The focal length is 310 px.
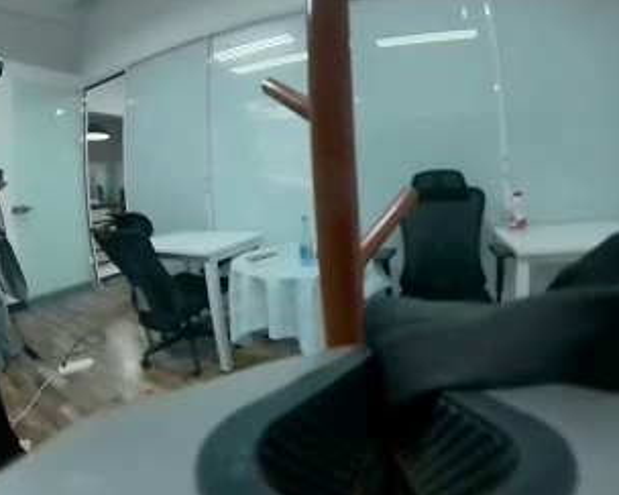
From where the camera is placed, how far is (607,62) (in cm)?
116.4

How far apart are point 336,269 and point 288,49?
7.613 feet

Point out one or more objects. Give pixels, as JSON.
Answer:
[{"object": "fabric", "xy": [530, 326]}]

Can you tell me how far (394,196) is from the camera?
75.63 inches

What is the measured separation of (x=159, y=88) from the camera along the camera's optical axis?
2564 mm

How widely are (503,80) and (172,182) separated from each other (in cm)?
273.9

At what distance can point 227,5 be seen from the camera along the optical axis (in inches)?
83.55

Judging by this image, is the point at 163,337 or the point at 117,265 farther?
the point at 163,337

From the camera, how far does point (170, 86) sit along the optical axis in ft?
8.229

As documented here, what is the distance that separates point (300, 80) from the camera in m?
2.010

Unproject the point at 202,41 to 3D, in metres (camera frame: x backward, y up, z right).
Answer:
(-2.290, 1.724, -0.991)

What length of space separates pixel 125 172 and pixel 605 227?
4.006 meters

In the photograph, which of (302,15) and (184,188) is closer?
(302,15)

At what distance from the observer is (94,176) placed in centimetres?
338.6

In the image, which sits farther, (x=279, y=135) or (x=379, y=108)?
(x=279, y=135)

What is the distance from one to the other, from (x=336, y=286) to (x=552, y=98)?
2096 mm

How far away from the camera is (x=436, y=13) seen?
154.3 cm

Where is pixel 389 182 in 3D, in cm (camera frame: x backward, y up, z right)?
(-191.2, 42.2, 51.8)
